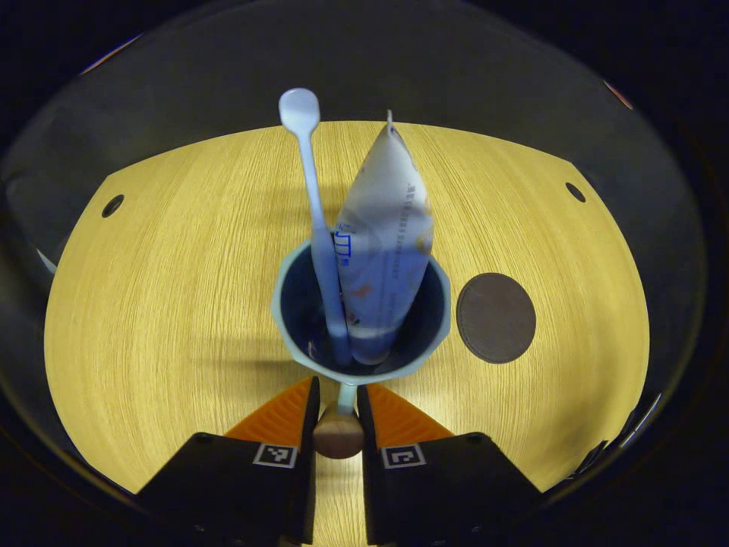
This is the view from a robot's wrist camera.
Question: Please report the distance between the lens and the surface at 274,428. Roughly is fine.
Answer: approx. 3 in

Question: The surface at 465,330 or the surface at 281,441: which one is farther away from the camera?
Answer: the surface at 465,330

Question: Could you check if the surface at 478,339 is closer to the camera than 20 in?
Answer: yes

Question: Need the farther of the surface at 406,435 and the surface at 144,261 from the camera.
Answer: the surface at 144,261

Question: camera to the surface at 171,250 distance pls
Roughly is fine.
Answer: approx. 10 in

Question: Between the surface at 144,261 and the surface at 478,339, what's the distance? Roughly is fine.
Answer: approx. 18 in

